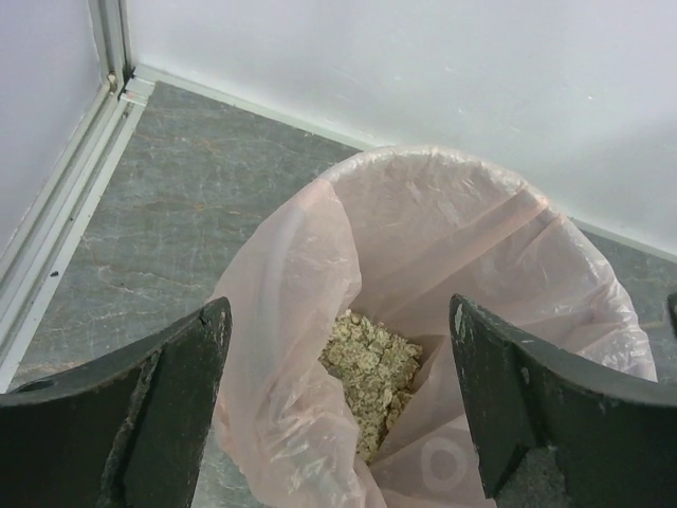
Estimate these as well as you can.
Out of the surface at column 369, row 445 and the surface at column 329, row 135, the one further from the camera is the surface at column 329, row 135.
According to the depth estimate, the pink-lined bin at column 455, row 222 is 322 mm from the camera.
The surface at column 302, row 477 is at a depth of 158 mm.
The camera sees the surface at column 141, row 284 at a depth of 430 mm.
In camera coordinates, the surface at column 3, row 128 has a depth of 380 mm.
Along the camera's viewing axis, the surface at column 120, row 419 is 77 mm out.
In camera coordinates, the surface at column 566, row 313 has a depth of 290 mm.
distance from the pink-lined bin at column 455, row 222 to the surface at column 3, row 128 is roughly 416 mm
